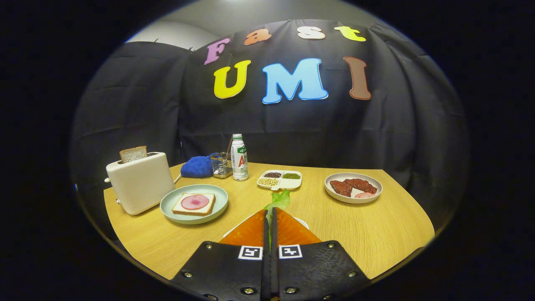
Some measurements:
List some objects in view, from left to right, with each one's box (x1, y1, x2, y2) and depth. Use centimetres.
white plate: [160, 184, 228, 224]; 28.2 cm
bread slice: [172, 193, 216, 216]; 27.1 cm
pink ham slice: [181, 195, 209, 210]; 32.1 cm
blue cloth: [181, 153, 217, 178]; 55.5 cm
metal wire basket: [210, 152, 233, 179]; 56.6 cm
white bottle: [231, 134, 248, 181]; 51.2 cm
white divided tray: [257, 170, 302, 191]; 47.1 cm
white plate: [324, 173, 382, 204]; 48.5 cm
brown cooked meat: [330, 180, 352, 197]; 38.7 cm
brown cooked meat: [344, 179, 377, 194]; 38.4 cm

